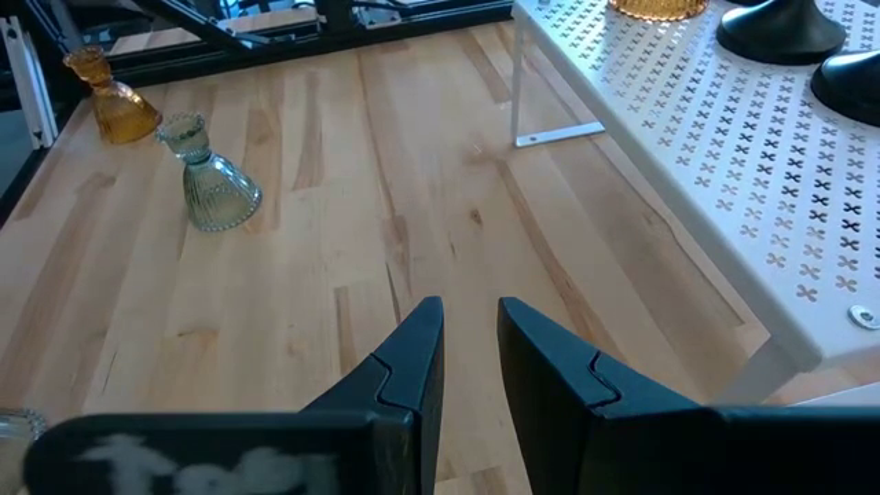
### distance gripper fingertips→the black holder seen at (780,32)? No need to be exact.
Roughly 29 cm.

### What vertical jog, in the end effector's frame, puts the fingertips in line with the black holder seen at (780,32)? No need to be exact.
Up: 8 cm.

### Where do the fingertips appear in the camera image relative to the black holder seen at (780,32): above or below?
Below.

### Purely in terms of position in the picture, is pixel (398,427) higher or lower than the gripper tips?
Lower.

